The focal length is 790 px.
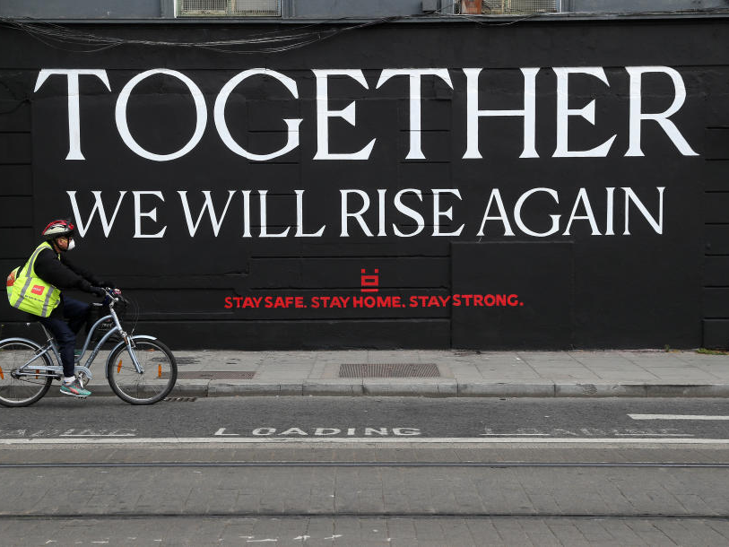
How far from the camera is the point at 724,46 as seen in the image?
11.8 metres

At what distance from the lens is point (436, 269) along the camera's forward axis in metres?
12.1

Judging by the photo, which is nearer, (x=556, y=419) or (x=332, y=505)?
(x=332, y=505)

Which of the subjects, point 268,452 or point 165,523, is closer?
point 165,523

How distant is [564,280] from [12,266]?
8.34 meters

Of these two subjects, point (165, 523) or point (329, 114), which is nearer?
point (165, 523)

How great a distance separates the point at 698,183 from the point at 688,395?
400 centimetres

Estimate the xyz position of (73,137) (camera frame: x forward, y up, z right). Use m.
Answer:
(11.87, 2.03, -4.35)

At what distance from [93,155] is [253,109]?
2.49 meters

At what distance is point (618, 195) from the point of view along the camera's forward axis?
11951mm

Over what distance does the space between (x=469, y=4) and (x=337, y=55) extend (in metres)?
2.13

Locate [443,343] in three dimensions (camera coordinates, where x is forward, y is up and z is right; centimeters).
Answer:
(1207, -107, 120)

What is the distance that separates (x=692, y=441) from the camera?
6.90 m

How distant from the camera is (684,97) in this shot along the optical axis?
1181 cm

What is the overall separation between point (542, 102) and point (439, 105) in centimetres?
154

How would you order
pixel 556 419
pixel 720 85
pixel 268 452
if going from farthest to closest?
pixel 720 85 > pixel 556 419 > pixel 268 452

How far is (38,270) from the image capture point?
8.04 m

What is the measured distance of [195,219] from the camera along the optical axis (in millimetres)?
12001

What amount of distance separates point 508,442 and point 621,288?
5851 mm

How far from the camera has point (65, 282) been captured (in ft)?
26.1

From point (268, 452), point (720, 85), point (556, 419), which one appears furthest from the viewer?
point (720, 85)

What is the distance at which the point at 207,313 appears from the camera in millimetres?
12049

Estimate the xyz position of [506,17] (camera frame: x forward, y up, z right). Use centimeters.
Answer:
(1171, 377, 208)
